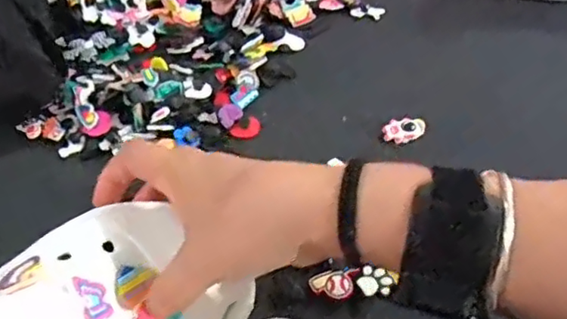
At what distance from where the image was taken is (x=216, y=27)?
1.961ft

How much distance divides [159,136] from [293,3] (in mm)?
218

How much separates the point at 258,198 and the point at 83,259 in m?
0.10

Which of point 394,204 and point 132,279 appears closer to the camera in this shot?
point 394,204

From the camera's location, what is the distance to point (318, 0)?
2.043ft

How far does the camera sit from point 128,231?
12.88 inches

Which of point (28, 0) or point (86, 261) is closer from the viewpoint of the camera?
point (86, 261)

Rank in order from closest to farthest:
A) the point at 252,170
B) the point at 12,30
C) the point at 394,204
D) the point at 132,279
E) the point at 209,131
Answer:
the point at 394,204 < the point at 252,170 < the point at 132,279 < the point at 209,131 < the point at 12,30

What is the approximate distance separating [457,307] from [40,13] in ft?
1.62

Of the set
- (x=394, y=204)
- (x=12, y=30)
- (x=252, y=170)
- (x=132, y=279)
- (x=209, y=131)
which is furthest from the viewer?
(x=12, y=30)

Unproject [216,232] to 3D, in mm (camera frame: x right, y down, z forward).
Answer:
(-31, 34, 272)

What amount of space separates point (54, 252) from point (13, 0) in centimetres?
34.9

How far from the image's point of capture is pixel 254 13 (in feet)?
1.99

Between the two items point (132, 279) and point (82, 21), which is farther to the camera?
point (82, 21)

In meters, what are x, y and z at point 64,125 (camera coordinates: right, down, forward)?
(-0.191, -0.030, 0.511)

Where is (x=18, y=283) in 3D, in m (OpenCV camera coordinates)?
(-0.127, 0.060, 0.281)

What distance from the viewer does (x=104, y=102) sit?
51.9 centimetres

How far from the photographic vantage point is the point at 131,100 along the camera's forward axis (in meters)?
0.51

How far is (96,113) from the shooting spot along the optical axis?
0.51 meters

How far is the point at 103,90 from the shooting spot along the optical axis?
0.53 m

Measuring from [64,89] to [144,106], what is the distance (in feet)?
0.28

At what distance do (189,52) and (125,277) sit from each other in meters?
0.32

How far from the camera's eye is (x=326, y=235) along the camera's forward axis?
268 mm
